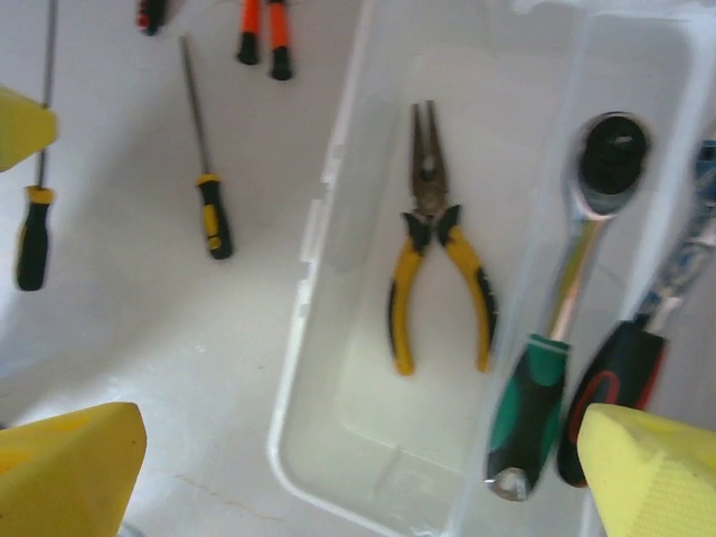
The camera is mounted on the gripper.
**Can you tell if the spot at (114, 205) is closer to the camera than the red-and-black handle @ (615, 393)? Return a boolean.**
False

**what is distance of the green-handled ratchet @ (558, 336) to the camera**
Approximately 16.8 cm

**Find the distance between the red-and-black handle @ (615, 393) and the green-handled ratchet @ (558, 336).**
Approximately 2.7 cm

**Which of the two, the spot at (242, 218) or the spot at (529, 426), is further from the camera?**
The spot at (242, 218)

**Looking at this photo, what's the depth of the spot at (65, 271)?**
Approximately 37.4 cm

**The spot at (534, 208) and the spot at (254, 285): distance?**
Approximately 18.9 cm

**How long would a straight line from the spot at (171, 443) to the spot at (65, 271) be?**
Approximately 17.4 cm

**quick q: the spot at (171, 443) farther from cam than the spot at (534, 208)? Return a boolean.**
True

